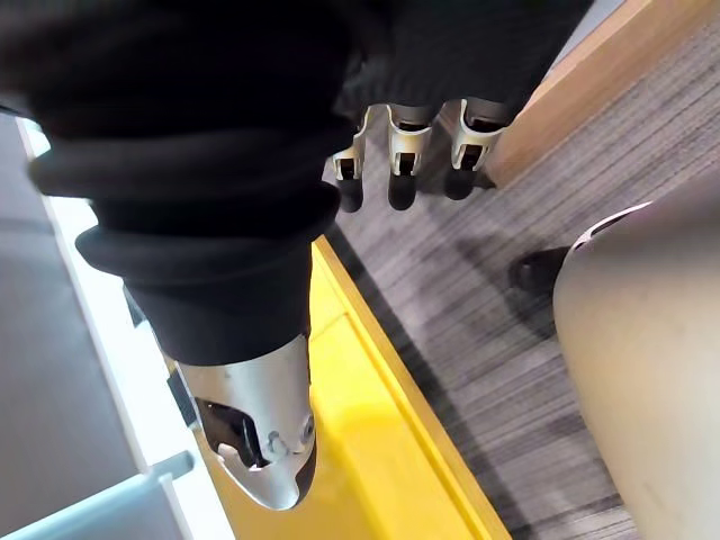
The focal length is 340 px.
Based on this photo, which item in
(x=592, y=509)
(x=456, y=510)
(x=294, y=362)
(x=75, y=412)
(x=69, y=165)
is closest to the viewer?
(x=69, y=165)

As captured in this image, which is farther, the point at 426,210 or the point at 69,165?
the point at 426,210

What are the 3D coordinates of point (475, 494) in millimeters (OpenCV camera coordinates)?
(171, 292, 473)

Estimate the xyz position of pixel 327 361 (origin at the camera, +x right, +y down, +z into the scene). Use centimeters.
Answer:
(-3.7, 12.3, 53.5)

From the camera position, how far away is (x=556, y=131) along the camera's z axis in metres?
0.523

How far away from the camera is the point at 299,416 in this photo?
7.1 cm

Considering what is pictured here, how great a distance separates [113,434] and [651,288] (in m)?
1.071

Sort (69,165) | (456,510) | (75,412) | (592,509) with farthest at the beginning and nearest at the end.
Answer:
(75,412) > (592,509) > (456,510) > (69,165)

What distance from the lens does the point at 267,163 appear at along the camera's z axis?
47 mm

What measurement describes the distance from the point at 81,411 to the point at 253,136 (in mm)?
1052

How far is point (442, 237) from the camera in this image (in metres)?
0.663

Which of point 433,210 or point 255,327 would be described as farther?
point 433,210

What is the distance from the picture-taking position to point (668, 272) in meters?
0.095

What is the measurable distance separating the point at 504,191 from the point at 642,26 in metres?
0.264

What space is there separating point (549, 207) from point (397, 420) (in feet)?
1.392

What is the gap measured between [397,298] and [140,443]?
76.2 cm

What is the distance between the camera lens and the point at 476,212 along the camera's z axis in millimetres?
630

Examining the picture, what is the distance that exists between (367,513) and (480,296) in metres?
0.401

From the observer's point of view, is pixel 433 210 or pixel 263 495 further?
pixel 433 210

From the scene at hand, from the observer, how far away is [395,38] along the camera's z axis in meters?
0.059

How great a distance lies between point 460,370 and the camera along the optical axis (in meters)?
0.648

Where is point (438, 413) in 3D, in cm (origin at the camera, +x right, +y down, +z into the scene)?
(16.9, 25.4, 66.8)

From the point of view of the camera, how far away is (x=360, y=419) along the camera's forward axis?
0.509 m
